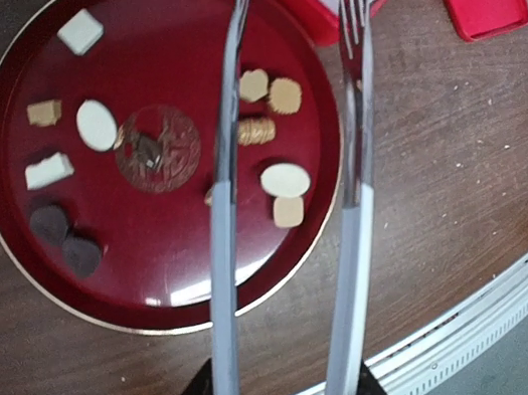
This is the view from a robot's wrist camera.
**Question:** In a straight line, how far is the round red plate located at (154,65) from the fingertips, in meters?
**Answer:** About 0.242 meters.

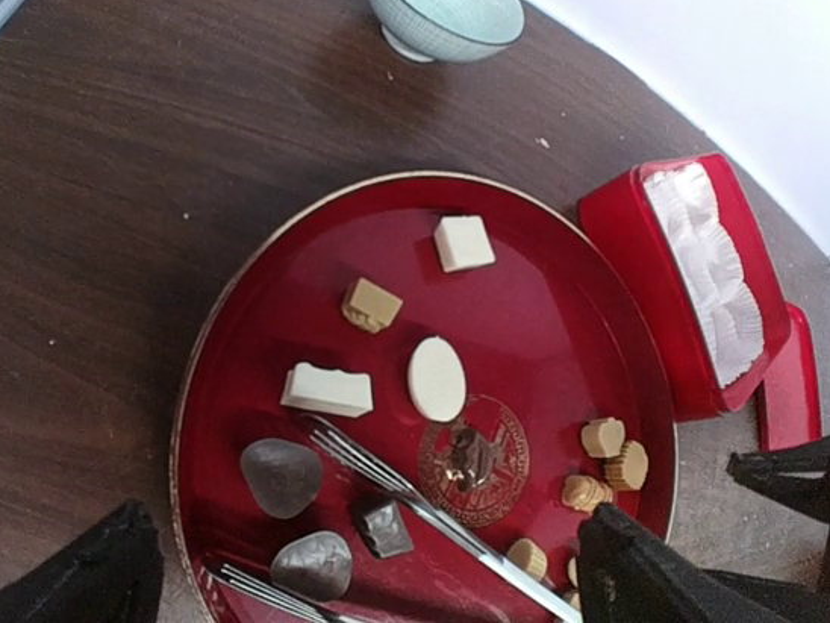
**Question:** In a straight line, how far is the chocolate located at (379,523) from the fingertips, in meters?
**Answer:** About 0.112 meters.

